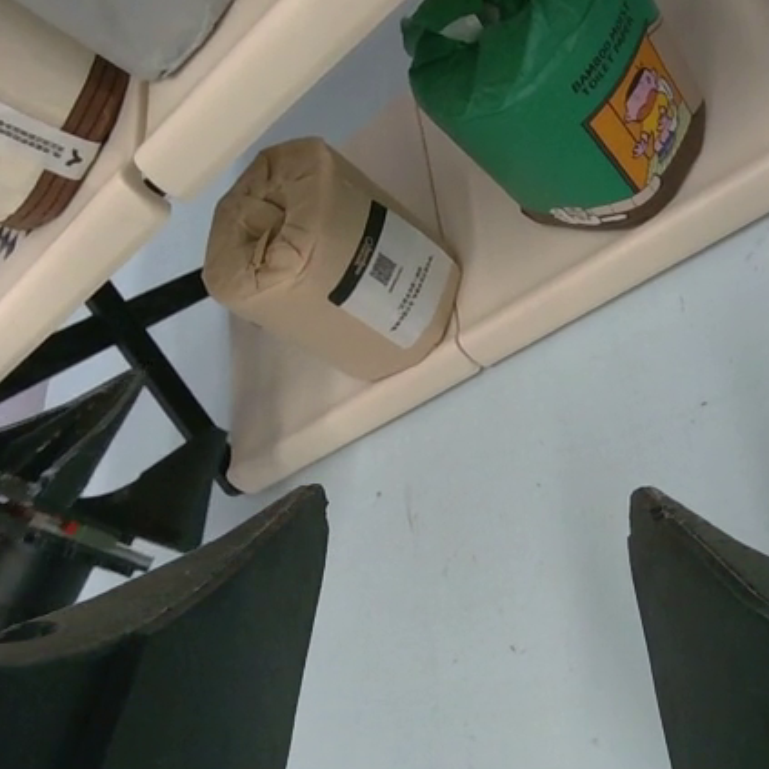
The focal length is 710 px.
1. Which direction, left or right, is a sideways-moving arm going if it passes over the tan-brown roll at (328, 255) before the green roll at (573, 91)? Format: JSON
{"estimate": "right"}
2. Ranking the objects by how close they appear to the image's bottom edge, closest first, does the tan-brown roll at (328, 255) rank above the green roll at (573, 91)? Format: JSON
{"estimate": "yes"}
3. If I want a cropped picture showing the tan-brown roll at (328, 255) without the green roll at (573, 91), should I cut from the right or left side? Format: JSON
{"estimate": "right"}
